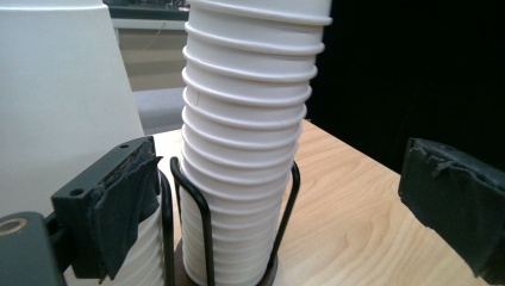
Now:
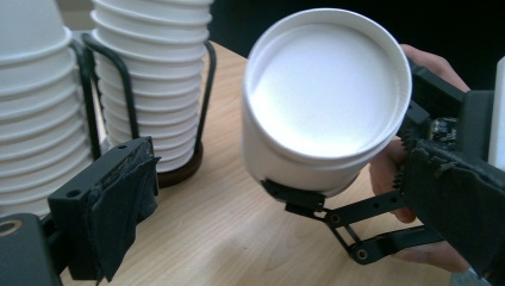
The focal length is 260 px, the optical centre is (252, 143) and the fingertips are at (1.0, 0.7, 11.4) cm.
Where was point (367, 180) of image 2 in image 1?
out of view
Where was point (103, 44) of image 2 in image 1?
[187, 178]
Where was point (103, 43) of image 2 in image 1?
[187, 177]
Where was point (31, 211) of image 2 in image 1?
out of view
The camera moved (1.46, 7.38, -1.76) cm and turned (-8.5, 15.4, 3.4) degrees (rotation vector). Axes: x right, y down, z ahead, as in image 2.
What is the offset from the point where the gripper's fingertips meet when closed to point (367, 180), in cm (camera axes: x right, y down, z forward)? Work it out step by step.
Same point in image 1: out of view, so can't triangulate
Depth ≈ 33.2 cm
Right of the camera = (x - centre x) * depth / focal length = (367 - 252) * 33.2 / 260 = 14.7 cm
Down from the camera = (y - centre y) * depth / focal length = (180 - 143) * 33.2 / 260 = 4.7 cm
From the fingertips = (right, down, depth) - fingertips = (14.7, 4.7, 33.2) - (1.0, 0.7, 11.4) = (13.7, 4.0, 21.8) cm
Between the fingers? no
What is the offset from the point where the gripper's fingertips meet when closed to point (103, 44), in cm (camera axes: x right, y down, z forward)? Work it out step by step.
Same point in image 1: (187, 178)
Lens distortion: small
With the camera's turn undone = (187, 178) rotated by (8.5, -15.4, -3.4) degrees = (108, 147)
Disparity in y = 147 - 44 = 103 px
Pixels from centre = 147 - 143 = 4 px
Depth = (focal length * move down - pixels from centre * move ahead) / disparity = (260 * 7.38 - 4 * (-1.76)) / 103 = (1918.8 - (-7.04)) / 103 = 1925.84 / 103 = 18.7 cm
Right of the camera ≈ -10.9 cm
Down from the camera ≈ -7.2 cm
From the fingertips = (right, down, depth) - fingertips = (-10.9, -7.2, 18.7) - (1.0, 0.7, 11.4) = (-11.9, -7.9, 7.3) cm
Between the fingers? no
